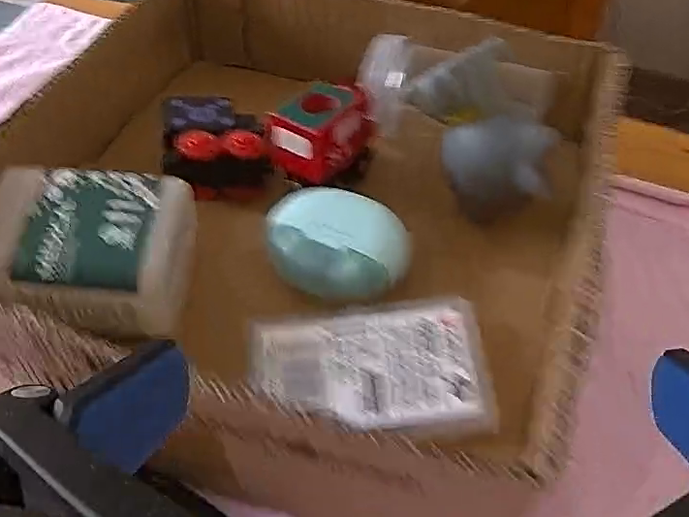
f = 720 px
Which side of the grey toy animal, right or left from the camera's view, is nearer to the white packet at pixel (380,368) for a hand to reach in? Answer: left
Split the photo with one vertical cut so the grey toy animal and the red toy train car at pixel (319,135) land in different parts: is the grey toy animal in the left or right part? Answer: right
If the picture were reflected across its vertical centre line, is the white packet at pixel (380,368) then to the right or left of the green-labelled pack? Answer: left
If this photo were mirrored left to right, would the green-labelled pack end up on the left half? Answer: no
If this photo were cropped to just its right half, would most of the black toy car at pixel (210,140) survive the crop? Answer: no
